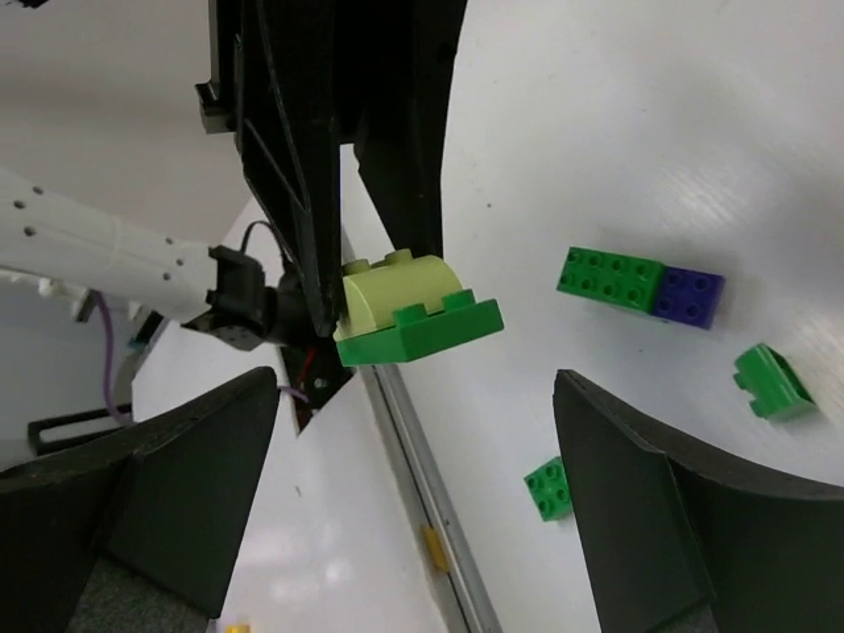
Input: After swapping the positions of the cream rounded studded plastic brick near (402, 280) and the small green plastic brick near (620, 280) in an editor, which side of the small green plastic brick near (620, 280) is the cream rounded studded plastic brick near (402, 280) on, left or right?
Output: Right.
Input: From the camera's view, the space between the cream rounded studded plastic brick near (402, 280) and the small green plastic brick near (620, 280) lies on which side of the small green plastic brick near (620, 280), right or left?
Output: Left.
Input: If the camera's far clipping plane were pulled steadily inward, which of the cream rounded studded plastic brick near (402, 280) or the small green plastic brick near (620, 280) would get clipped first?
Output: The small green plastic brick.
